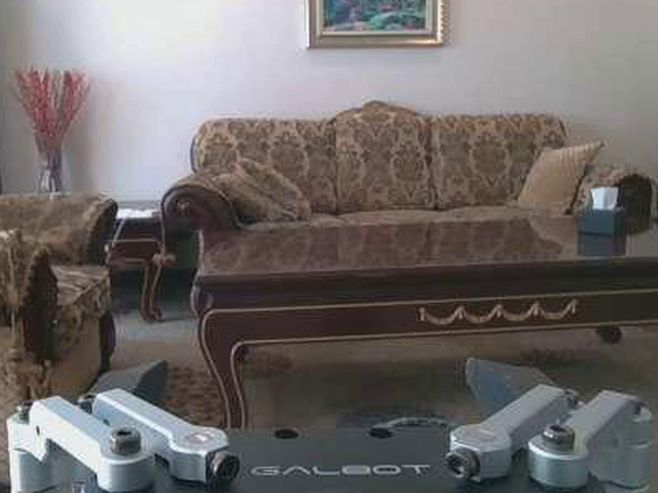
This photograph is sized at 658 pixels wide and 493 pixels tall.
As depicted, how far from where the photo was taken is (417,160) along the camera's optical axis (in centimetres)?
352.5

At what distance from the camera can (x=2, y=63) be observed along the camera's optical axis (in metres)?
3.417

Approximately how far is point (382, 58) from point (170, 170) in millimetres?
1375

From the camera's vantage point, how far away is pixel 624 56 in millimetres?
3864

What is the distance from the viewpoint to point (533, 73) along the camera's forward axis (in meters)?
3.822

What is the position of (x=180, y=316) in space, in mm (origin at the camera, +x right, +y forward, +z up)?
(-720, 3095, -336)

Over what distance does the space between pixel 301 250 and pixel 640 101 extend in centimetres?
284.5

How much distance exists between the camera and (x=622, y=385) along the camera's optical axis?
224.0cm

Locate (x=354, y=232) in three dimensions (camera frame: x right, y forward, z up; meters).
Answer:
(0.089, 2.358, 0.052)

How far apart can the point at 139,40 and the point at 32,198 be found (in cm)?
170.3

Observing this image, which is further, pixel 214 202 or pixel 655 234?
pixel 214 202

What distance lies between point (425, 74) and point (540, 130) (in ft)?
2.352

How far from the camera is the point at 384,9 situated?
3.650 m

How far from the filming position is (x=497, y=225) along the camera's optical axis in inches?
95.63

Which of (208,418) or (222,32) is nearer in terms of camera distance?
(208,418)

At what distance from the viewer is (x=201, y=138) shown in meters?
3.365

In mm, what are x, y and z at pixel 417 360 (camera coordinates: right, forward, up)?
(329, 2494, -431)

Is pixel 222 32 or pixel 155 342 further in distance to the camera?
pixel 222 32

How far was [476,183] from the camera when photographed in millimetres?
3524

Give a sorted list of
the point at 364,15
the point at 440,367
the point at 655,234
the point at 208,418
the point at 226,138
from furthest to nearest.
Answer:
the point at 364,15
the point at 226,138
the point at 440,367
the point at 655,234
the point at 208,418

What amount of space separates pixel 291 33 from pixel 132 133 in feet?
3.503

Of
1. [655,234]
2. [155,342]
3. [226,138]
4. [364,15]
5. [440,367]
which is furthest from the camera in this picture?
[364,15]

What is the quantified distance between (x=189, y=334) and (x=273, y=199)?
28.26 inches
